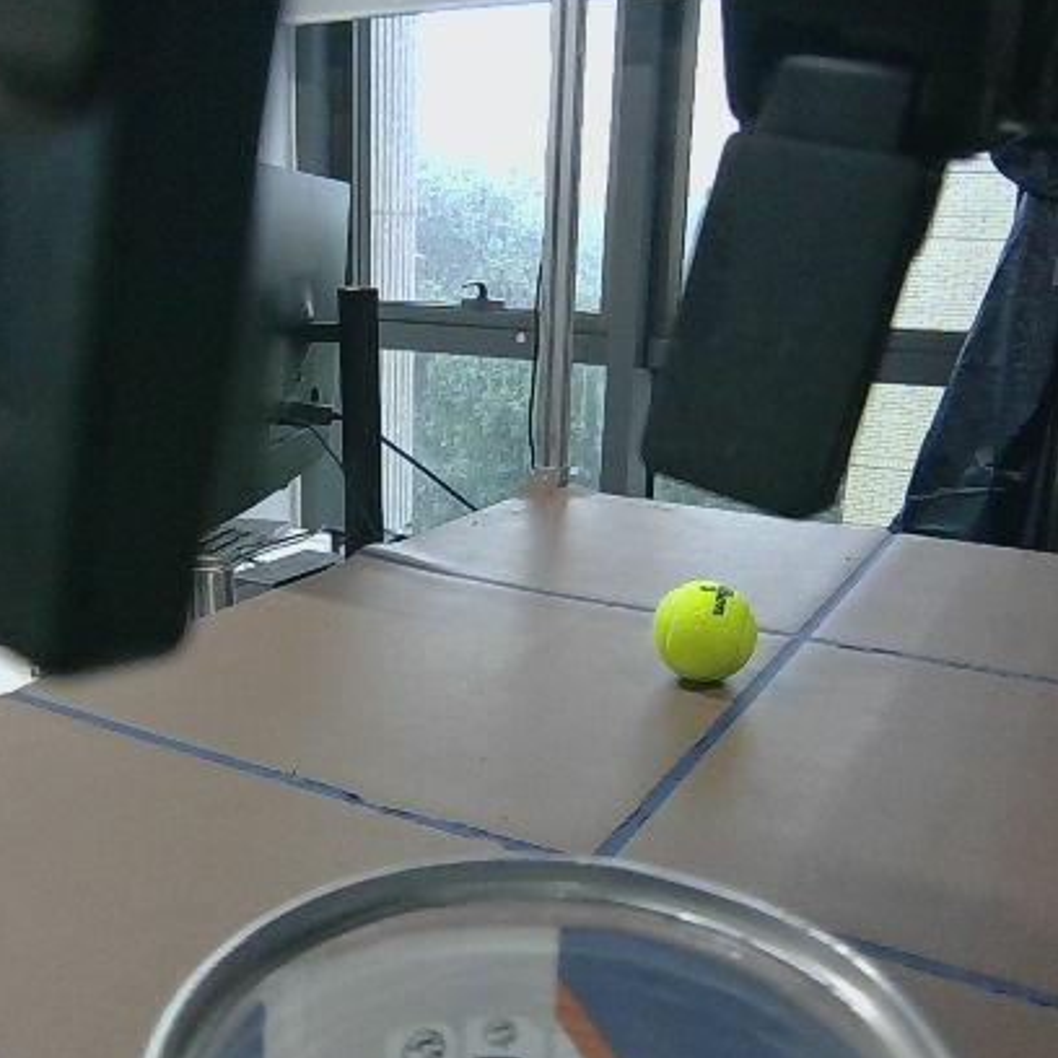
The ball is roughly 0.065 m across.
